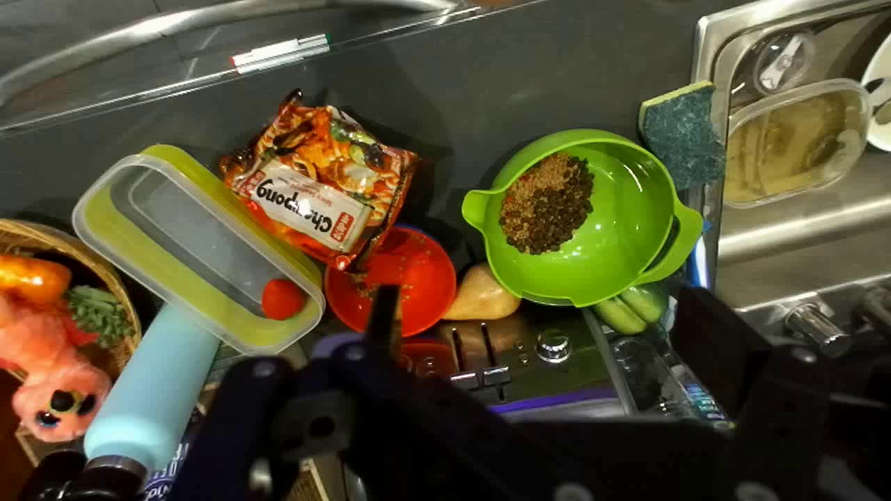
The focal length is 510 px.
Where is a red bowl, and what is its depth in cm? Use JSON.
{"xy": [425, 273], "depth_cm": 56.7}
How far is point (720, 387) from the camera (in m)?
0.136
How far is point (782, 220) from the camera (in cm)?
72.6
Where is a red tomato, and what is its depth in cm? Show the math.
Pixel: (282, 301)
Edges: (262, 295), (303, 305)
Apparent size = √((303 - 262)² + (305 - 295)²) = 42 px
Real size ≈ 4.6 cm
Depth = focal length × real size / apparent size = 510 × 4.6 / 42 = 55.9 cm
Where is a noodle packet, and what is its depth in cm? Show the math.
Pixel: (320, 181)
Edges: (252, 141), (393, 222)
Apparent size = √((393 - 252)² + (222 - 141)²) = 163 px
Real size ≈ 14.4 cm
Depth = focal length × real size / apparent size = 510 × 14.4 / 163 = 45.1 cm
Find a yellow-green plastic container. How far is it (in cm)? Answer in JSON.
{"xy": [162, 218], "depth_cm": 53.1}
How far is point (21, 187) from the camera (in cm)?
50.0
